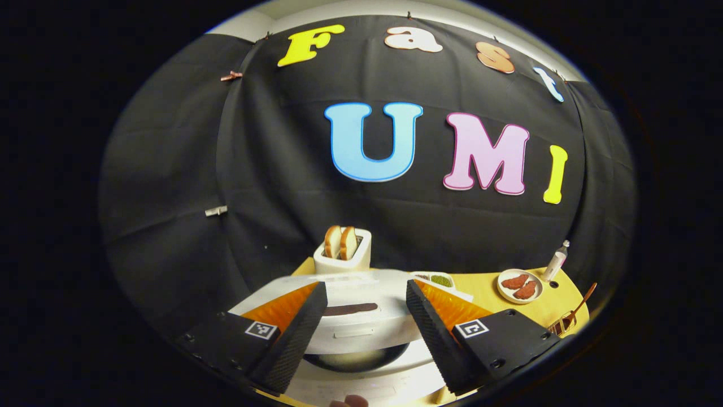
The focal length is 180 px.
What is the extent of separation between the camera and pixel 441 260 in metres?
0.63

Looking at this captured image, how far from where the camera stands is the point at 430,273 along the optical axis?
1.892 feet

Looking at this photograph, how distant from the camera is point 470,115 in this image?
0.46 meters

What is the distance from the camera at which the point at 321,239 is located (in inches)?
27.42

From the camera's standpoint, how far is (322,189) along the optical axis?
2.072 feet

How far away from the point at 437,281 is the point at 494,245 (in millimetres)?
274

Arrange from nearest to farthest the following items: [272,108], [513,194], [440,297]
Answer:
[440,297] → [513,194] → [272,108]

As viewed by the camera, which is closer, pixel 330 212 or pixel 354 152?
pixel 354 152

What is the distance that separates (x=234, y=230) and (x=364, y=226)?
59.4 cm

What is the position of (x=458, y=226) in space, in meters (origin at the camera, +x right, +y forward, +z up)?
(0.340, 0.578, -0.077)

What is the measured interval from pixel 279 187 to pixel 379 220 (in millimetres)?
410

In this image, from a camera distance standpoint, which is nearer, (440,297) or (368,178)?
(440,297)

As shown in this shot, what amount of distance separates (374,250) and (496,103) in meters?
0.80

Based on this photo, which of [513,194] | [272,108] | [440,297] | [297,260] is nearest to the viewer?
[440,297]

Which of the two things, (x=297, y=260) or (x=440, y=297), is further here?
(x=297, y=260)

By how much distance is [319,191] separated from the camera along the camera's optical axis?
636mm

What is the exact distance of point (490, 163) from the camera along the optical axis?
1.615 ft

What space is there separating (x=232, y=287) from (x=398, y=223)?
859 mm

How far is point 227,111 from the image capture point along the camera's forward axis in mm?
517

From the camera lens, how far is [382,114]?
519 millimetres

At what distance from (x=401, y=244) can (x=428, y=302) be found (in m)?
0.55

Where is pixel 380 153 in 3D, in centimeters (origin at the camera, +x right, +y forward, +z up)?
(5.7, 56.4, 19.9)

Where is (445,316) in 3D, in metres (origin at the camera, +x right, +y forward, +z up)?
(0.051, 0.084, -0.076)
